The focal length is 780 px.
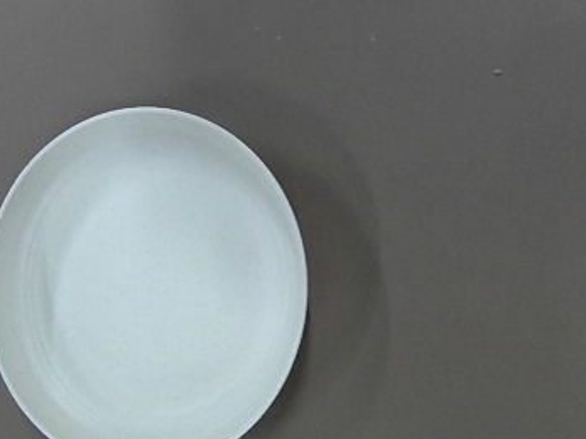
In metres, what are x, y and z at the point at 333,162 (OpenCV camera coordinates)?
(0.022, -0.030, 0.420)

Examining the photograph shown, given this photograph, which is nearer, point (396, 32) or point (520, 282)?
point (520, 282)

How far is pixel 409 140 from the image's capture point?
408 millimetres

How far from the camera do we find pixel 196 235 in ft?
1.435

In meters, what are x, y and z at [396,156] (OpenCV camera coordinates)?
(0.054, -0.033, 0.409)

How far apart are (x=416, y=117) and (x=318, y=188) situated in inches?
2.49

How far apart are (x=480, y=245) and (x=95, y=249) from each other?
0.220 metres

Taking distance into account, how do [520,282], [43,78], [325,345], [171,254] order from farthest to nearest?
[43,78] > [171,254] > [325,345] > [520,282]

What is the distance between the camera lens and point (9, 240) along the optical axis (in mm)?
456

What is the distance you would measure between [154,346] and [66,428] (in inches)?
2.68

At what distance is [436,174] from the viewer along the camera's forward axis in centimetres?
40.2

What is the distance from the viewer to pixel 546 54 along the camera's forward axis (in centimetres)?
39.0

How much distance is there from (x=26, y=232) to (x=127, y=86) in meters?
0.104

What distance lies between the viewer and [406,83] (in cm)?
41.1

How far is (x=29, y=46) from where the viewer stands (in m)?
0.492

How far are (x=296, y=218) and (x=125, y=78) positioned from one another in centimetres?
13.7

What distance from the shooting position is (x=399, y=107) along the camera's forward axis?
1.350 feet

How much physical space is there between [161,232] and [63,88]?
0.114m

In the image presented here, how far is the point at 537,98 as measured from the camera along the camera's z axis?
1.277 ft

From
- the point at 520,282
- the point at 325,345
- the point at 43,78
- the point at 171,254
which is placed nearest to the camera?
the point at 520,282

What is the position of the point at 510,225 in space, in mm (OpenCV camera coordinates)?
(108, 3, 388)

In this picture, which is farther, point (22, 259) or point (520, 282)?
point (22, 259)

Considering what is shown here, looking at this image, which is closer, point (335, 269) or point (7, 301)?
point (335, 269)
